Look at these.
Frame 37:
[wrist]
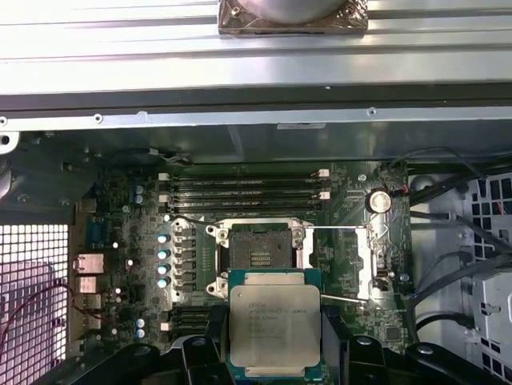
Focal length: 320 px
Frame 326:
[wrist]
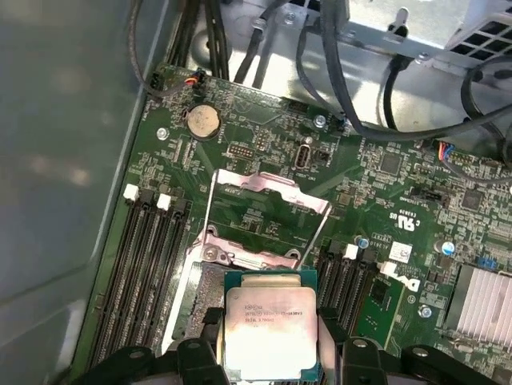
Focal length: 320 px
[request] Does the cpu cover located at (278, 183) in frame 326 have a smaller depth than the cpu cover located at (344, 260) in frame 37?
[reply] Yes.
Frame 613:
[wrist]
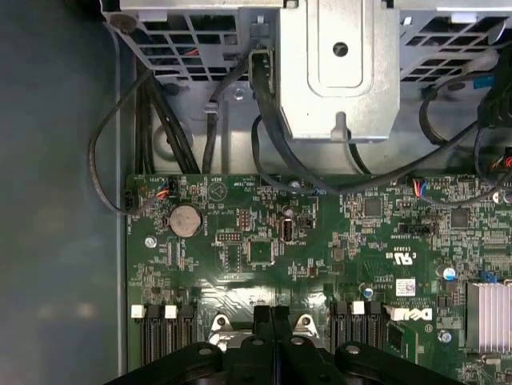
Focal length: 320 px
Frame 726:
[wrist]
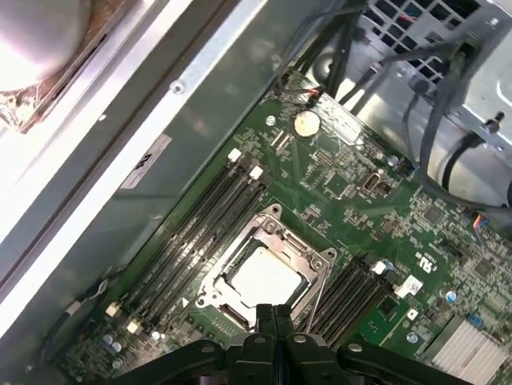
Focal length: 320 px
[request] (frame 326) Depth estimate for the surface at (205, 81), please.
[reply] 20.2 centimeters.
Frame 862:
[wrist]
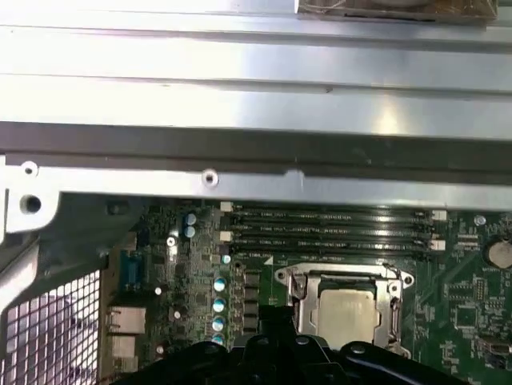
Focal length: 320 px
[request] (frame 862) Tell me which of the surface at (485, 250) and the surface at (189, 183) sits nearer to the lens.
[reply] The surface at (189, 183).
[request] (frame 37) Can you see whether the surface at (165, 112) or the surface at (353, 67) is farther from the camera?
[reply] The surface at (353, 67).
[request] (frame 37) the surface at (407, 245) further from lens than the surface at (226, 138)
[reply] Yes.
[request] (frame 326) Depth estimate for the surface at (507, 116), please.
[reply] 20.9 centimeters.
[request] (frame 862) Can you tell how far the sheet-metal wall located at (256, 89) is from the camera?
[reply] 26.3 centimeters.
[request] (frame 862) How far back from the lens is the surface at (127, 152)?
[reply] 8.6 centimeters.
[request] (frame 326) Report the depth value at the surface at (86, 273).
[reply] 19.3 centimeters.
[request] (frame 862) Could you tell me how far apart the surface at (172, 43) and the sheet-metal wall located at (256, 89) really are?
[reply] 7.9 centimeters.
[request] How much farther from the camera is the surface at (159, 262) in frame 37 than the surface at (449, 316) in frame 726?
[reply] 5.2 centimeters.
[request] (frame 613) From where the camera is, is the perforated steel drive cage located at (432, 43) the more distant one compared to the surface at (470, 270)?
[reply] No.
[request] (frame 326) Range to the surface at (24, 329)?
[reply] 14.8 centimeters.
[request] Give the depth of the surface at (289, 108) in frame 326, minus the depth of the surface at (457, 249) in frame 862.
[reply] -3.4 centimeters.
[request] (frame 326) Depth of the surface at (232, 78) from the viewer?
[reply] 21.9 centimeters.
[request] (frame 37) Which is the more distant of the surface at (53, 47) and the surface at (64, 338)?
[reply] The surface at (53, 47).
